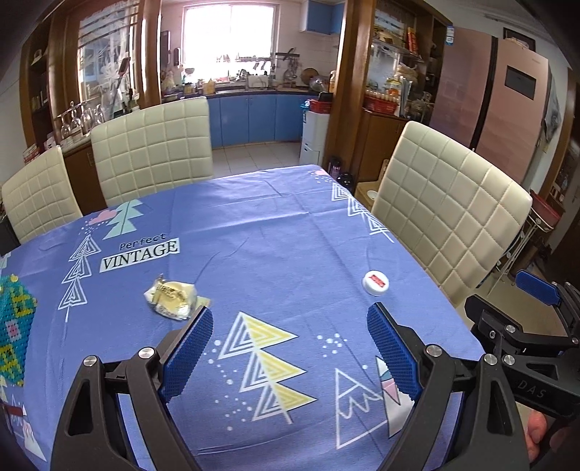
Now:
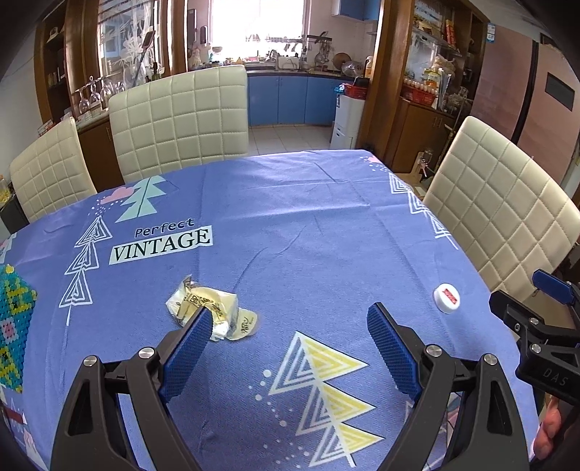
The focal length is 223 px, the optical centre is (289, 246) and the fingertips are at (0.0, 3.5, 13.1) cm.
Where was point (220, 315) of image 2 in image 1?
[183, 301]
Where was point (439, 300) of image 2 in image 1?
[366, 285]
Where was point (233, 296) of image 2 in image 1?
[192, 285]
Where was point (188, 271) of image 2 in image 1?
[160, 272]
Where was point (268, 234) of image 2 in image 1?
[222, 242]
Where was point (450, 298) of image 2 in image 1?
[377, 282]
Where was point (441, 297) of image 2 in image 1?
[368, 282]
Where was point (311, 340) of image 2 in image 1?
[251, 317]
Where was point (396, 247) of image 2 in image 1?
[328, 244]
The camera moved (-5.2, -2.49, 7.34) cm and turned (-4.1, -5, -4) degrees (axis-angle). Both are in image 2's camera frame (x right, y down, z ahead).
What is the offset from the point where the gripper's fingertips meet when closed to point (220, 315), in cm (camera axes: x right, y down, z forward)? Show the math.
Match in image 1: (183, 301)
Lens distortion: noticeable, but triangulation still works here
With the camera's turn undone = (183, 301) rotated by (4.1, 5, 4) degrees = (204, 276)
Shift in y = 276 - 315 = -39 px
Pixels from centre = 276 - 246 = 30 px
Depth = (focal length · move down - pixels from centre · move ahead) / shift = (223 · (-2.49) - 30 · 7.34) / (-39) = (-555.27 - 220.2) / (-39) = -775.47 / (-39) = 19.9 cm
Right of the camera ≈ -6.6 cm
Down from the camera ≈ 6.6 cm
Offset = (right, down, depth) - fingertips = (-6.6, 6.6, 19.9) - (0.0, 3.5, 13.1) = (-6.6, 3.1, 6.8) cm
Is that point where the fingertips would close? no
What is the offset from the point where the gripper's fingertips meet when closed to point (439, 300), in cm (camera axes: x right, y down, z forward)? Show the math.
Match in image 1: (366, 285)
Lens distortion: too large to triangulate
Depth ≈ 22.7 cm
Right of the camera ≈ 18.6 cm
Down from the camera ≈ 6.8 cm
Offset = (right, down, depth) - fingertips = (18.6, 6.8, 22.7) - (0.0, 3.5, 13.1) = (18.6, 3.3, 9.6) cm
Is that point where the fingertips would close? no
